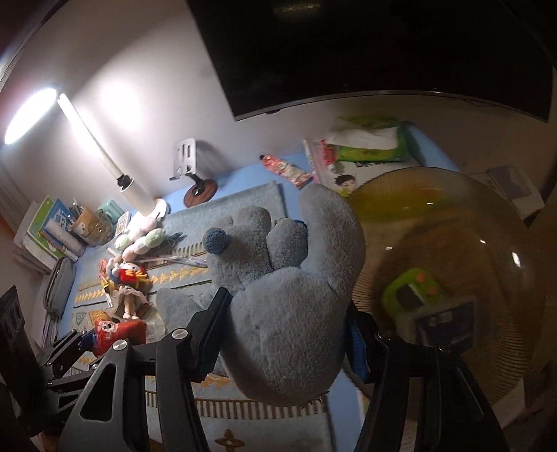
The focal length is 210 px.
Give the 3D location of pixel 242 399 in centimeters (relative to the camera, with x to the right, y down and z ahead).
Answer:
(-5.2, 20.7, 21.4)

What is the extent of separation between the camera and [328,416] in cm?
18.1

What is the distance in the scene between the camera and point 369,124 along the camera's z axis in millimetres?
350

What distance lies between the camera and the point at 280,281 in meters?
0.09

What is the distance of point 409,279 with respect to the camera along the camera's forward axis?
194mm

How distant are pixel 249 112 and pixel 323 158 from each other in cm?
16.7

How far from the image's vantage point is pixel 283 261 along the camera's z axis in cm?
9.9

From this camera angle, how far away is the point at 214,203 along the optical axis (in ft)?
1.41

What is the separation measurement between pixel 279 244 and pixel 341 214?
3.2 cm

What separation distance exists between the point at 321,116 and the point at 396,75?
0.20 m

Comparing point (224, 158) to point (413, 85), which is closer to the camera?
point (413, 85)

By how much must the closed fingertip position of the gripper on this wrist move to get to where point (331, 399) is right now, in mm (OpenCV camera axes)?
(56, 152, 64)

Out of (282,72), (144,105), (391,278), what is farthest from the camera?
(144,105)

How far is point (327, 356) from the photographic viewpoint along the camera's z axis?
78mm

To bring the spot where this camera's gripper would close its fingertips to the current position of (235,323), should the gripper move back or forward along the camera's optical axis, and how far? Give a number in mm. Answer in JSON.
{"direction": "back", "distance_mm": 42}

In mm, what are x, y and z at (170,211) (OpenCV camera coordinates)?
(-279, -66, 478)

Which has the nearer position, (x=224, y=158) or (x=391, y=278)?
(x=391, y=278)

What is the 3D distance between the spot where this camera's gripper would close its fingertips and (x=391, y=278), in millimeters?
151

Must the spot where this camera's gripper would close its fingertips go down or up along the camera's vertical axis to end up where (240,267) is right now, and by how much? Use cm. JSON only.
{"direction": "up", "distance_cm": 2.2}

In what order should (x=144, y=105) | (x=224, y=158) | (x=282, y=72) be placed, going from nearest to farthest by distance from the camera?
1. (x=282, y=72)
2. (x=144, y=105)
3. (x=224, y=158)

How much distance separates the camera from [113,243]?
45.6 centimetres

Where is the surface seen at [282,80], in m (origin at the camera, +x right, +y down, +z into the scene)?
(0.000, -0.229, 0.249)

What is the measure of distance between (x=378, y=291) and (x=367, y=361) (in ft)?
0.54

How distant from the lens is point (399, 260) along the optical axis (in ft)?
0.75

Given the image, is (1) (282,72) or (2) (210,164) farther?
(2) (210,164)

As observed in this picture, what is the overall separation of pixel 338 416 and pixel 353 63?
0.46 meters

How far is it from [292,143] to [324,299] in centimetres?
43.5
